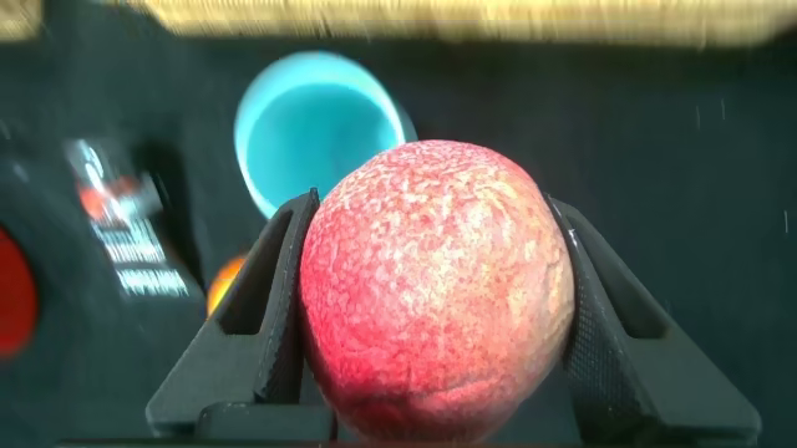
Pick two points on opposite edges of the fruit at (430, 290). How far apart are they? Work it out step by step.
Physical size ≈ 5.6 cm
Edge pixels: (300, 290), (573, 290)
Apparent size = 573 - 300 = 273 px
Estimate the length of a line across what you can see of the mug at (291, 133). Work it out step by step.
Physical size ≈ 7.5 cm
Edge pixels: (240, 166), (376, 80)
Apparent size = √((376 - 240)² + (166 - 80)²) = 161 px
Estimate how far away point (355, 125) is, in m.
0.27
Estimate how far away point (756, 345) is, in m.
0.25
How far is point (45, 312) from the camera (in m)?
0.35
